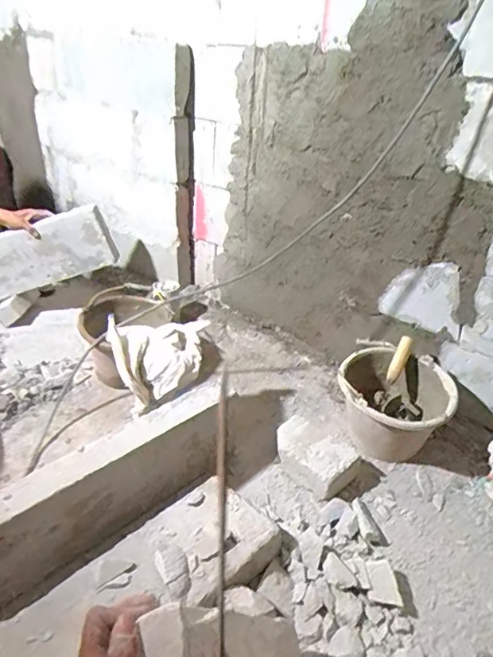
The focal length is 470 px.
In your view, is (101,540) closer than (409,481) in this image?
Yes

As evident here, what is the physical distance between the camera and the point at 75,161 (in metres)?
1.751

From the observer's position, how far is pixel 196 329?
46.22 inches

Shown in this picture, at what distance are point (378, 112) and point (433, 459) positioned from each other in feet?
2.884

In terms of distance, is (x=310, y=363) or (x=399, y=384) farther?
(x=310, y=363)

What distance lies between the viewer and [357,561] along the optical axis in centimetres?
94.6

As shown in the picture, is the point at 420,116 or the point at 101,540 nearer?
the point at 101,540

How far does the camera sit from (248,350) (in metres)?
1.573

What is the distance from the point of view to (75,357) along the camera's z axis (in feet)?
4.762

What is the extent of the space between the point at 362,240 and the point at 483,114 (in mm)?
404

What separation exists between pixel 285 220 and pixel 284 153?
0.192 meters

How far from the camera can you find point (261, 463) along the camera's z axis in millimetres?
1217

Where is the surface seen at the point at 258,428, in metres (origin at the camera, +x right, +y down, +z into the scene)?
(0.031, 0.271, 1.274)

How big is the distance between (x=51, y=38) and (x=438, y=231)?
1.588 meters

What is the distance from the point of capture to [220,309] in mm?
1685

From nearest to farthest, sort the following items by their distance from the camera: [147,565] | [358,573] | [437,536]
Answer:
[147,565] → [358,573] → [437,536]

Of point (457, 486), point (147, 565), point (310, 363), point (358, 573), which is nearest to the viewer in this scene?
point (147, 565)

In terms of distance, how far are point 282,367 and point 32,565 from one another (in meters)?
0.872

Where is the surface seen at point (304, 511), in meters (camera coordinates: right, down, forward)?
(0.128, 0.407, 1.044)

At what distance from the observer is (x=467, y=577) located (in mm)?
953

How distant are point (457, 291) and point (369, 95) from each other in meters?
0.527

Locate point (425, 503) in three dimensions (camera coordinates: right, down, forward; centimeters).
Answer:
(41.8, 40.7, 109.6)

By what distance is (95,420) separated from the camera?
4.253ft
